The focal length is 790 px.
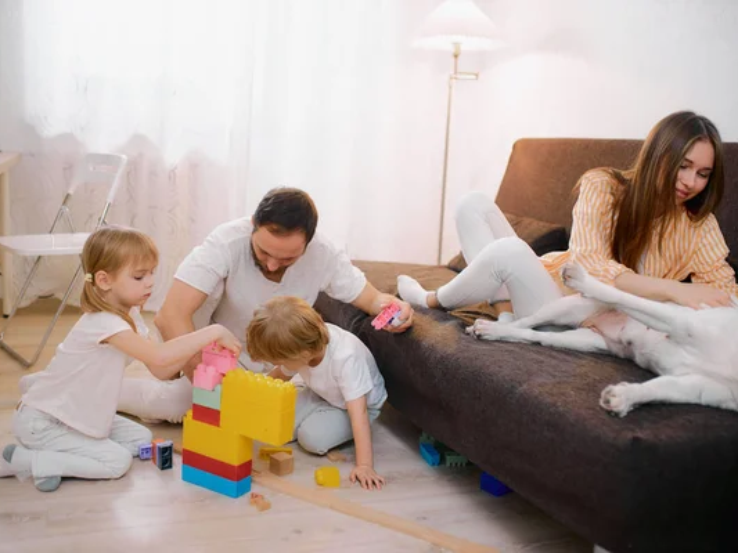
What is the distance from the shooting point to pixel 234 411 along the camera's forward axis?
1.82 meters

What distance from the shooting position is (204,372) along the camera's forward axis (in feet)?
6.14

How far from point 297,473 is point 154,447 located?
0.37m

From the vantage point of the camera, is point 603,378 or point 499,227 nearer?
point 603,378

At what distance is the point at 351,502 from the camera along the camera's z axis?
1.87 metres

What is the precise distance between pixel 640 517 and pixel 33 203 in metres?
2.93

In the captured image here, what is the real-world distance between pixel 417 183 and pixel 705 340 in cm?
242

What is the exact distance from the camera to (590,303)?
1.95 meters

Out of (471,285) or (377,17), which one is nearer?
(471,285)

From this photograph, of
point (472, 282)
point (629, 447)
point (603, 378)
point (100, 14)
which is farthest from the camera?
point (100, 14)

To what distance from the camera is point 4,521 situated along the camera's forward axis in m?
1.69

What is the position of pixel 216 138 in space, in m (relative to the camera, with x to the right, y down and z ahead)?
(-0.70, -0.63, 3.60)

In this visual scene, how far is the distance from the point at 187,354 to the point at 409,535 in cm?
66

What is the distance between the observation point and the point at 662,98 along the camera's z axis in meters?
2.91

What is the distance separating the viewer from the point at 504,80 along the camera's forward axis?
3.90 m

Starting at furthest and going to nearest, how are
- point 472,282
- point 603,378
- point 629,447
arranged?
1. point 472,282
2. point 603,378
3. point 629,447

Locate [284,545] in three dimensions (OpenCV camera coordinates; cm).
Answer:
(-18, 57, 167)

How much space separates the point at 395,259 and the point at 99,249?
87.8 inches

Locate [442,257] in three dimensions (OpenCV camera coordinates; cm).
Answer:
(38, -10, 415)

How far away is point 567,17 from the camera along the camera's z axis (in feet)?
11.2

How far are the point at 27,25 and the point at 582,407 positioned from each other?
2.89 meters

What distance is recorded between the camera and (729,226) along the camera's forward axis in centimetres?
222
